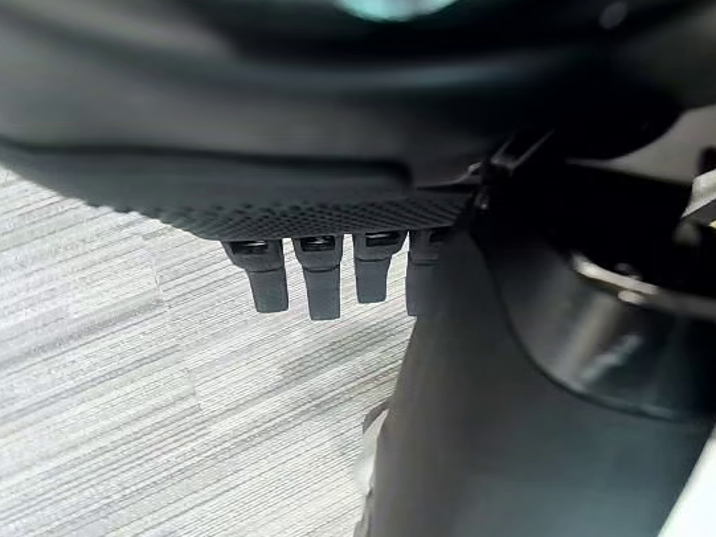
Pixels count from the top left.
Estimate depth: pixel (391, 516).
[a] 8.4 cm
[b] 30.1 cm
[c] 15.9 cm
[a]
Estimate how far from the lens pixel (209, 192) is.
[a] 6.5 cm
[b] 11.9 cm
[a]
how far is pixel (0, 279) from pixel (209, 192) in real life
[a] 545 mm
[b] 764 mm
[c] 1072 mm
[a]
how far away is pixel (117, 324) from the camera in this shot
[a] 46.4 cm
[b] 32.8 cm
[a]
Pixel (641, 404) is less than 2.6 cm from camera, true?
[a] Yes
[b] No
[b]
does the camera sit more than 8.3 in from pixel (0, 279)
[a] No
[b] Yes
[b]
